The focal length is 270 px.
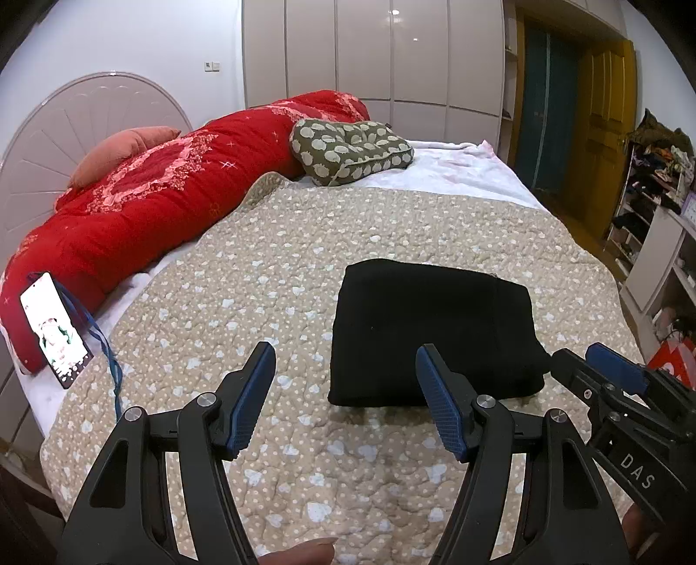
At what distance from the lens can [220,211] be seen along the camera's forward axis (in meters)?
0.497

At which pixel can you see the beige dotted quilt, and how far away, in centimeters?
(270,278), 36.0 centimeters

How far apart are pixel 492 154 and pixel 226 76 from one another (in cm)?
205.7

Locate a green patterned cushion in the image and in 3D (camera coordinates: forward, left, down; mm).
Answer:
(348, 150), at (634, -10, -346)

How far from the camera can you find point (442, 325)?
0.753 ft

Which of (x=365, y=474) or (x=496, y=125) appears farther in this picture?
(x=496, y=125)

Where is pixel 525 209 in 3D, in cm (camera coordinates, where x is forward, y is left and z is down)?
(54.6, -45.8, -19.0)

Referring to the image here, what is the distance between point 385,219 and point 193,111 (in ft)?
5.882

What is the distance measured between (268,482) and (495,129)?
230.2 cm

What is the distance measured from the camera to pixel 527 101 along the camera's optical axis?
1806 millimetres

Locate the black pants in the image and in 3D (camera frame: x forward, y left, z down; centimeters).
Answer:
[433,330], at (22.5, -7.8, 4.1)

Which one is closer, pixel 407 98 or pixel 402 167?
pixel 402 167

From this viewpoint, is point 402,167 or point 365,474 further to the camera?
point 402,167

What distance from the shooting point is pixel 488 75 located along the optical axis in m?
1.308

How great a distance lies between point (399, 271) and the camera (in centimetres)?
27.0

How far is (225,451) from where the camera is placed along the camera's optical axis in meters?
0.061

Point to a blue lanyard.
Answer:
[107, 352]

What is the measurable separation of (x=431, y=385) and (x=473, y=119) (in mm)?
2183

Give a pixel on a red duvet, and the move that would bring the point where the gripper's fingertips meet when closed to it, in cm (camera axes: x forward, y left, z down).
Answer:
[144, 217], offset (22.4, 34.3, -14.8)

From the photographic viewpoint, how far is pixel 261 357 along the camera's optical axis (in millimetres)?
104

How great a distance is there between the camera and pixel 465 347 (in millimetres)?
210

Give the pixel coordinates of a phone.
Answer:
(55, 335)

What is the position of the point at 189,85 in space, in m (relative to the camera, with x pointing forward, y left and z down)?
(1.225, 1.064, -1.368)
